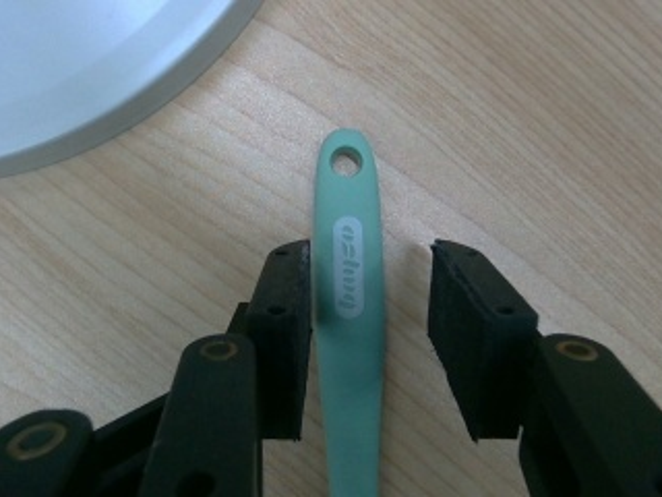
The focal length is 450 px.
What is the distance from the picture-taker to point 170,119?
0.119 meters

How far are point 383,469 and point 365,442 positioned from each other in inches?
0.42

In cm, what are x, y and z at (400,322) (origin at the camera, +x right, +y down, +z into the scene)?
(1.8, 1.9, 11.8)

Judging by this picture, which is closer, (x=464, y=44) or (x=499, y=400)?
(x=499, y=400)

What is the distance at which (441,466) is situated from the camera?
117mm

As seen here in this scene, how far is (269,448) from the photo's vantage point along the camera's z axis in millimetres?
117

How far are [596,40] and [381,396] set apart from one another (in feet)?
0.365

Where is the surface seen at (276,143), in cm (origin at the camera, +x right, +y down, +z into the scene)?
(-1.4, -2.8, 11.9)

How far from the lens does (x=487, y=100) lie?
0.119 meters

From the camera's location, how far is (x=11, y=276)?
0.117 meters

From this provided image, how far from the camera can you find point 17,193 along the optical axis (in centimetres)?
11.8

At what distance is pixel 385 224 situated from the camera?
0.118 meters

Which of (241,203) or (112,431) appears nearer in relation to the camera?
(112,431)

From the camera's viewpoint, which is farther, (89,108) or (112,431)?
(89,108)

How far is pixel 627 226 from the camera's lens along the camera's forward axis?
11.9 cm

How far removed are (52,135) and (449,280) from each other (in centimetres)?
9.8

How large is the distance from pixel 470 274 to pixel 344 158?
0.052m
